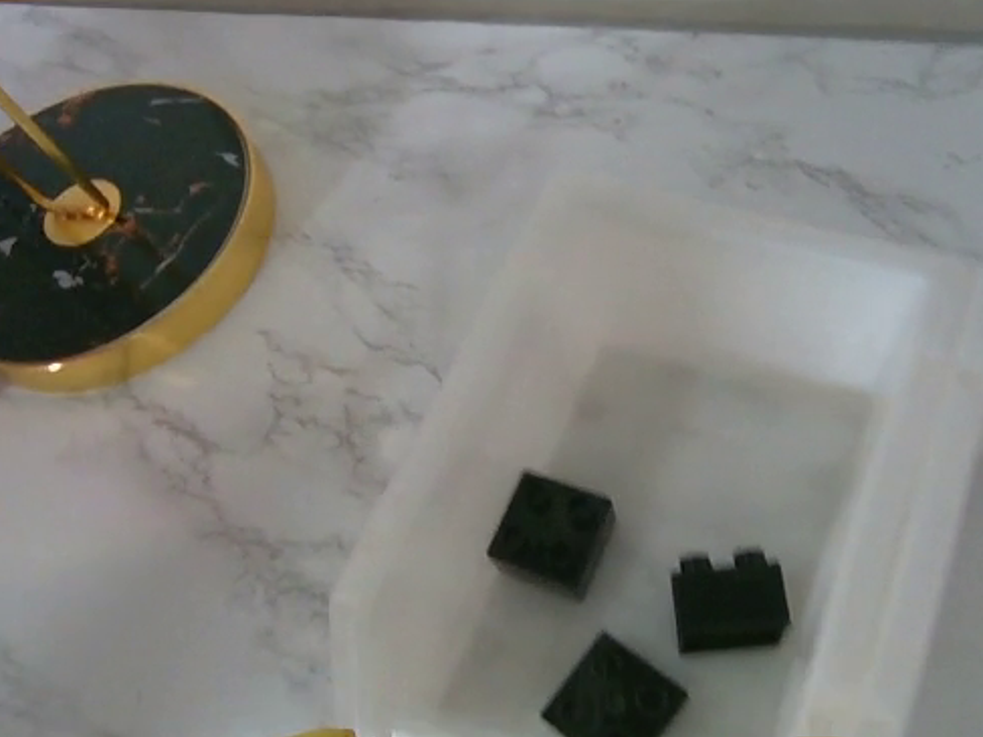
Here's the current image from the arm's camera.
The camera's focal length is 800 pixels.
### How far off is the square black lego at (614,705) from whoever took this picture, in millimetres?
Close to 230 mm.

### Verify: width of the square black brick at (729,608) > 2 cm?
yes

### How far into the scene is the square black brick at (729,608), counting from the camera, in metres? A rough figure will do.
It's about 0.22 m away.

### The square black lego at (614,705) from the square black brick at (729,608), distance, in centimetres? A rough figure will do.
roughly 4 cm

